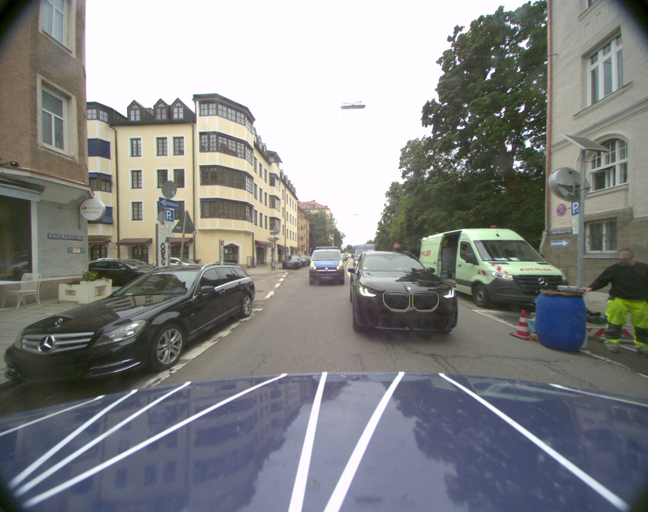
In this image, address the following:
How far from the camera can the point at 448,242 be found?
991cm

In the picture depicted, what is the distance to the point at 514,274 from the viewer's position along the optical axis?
6.11 m

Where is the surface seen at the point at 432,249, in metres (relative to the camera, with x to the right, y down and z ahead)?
(4.89, -0.39, 10.39)

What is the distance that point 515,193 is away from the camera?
21072 mm

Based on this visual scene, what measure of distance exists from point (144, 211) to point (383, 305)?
2732 centimetres

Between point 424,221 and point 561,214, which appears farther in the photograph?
point 424,221

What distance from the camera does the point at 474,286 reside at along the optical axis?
7.09 metres

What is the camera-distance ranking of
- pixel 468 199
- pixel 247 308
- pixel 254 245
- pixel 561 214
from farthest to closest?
1. pixel 254 245
2. pixel 468 199
3. pixel 561 214
4. pixel 247 308

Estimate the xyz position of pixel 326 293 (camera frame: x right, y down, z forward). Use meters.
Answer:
(0.07, 1.54, 10.13)

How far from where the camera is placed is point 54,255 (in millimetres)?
7430

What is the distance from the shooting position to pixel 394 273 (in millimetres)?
6437

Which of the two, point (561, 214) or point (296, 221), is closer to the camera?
point (561, 214)

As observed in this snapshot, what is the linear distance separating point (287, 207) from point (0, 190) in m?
38.7

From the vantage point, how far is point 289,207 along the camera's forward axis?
4500 centimetres

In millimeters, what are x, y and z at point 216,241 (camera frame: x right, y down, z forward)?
(-10639, -1656, 22349)

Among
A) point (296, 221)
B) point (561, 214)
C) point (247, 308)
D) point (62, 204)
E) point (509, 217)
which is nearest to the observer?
point (247, 308)

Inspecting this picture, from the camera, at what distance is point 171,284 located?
14.3 ft

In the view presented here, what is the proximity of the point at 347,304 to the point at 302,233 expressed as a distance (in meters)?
52.9

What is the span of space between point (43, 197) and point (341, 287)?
11.1 m

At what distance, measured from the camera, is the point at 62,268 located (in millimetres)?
7621

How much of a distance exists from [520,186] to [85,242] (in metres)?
30.3

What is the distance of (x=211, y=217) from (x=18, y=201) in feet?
52.9

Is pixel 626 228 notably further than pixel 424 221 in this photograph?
No
